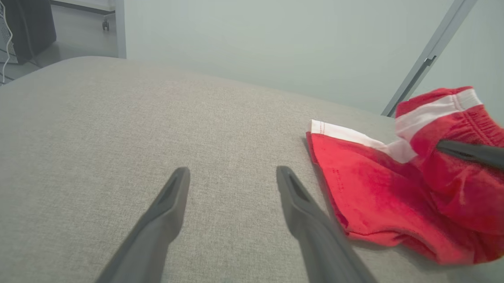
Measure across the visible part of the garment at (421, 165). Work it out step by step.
Physical span ≈ 16.2 cm
Edge pixels: (406, 101), (446, 264)
Span in pixels = √((446 − 406)² + (264 − 101)²) = 168 px
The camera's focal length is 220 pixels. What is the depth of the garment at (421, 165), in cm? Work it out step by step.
Depth = focal length × physical span ÷ span in pixels = 220 × 16.2 ÷ 168 = 21.2 cm
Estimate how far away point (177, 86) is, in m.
0.367
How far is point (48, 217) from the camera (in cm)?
16.3
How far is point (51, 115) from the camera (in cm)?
25.2
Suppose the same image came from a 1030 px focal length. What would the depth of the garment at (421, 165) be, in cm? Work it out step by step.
Depth = focal length × physical span ÷ span in pixels = 1030 × 16.2 ÷ 168 = 99.3 cm
